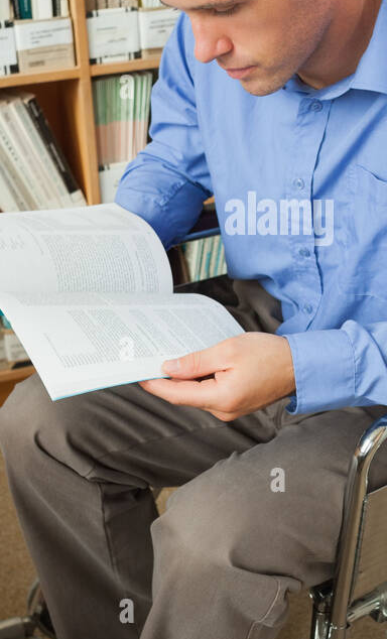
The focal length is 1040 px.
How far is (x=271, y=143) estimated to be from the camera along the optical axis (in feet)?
4.37

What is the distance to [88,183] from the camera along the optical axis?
2.23 meters

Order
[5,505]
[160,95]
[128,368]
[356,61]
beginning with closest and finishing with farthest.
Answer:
[128,368] < [356,61] < [160,95] < [5,505]

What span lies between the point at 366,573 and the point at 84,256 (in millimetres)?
501

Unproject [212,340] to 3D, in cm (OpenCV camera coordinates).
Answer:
(2, 2, 116)

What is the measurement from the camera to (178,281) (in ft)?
5.77

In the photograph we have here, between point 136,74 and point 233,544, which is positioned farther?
point 136,74

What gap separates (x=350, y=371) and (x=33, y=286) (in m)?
0.38

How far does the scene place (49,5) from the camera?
2038 millimetres

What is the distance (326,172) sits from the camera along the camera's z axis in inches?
49.9

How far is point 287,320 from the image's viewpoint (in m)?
1.41

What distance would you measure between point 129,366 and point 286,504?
247mm

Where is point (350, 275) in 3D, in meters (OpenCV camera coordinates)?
(0.20, -0.05, 1.28)

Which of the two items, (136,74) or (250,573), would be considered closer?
(250,573)

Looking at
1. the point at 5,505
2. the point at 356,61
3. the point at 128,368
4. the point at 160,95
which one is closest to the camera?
the point at 128,368

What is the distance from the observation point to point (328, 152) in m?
1.26

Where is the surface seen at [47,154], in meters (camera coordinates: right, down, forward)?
(-0.30, -0.34, 2.16)

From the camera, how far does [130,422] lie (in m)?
1.36

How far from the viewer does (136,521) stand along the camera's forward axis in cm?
141

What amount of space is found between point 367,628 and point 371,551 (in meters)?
0.64

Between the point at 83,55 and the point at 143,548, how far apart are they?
3.54 feet

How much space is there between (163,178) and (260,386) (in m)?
0.52
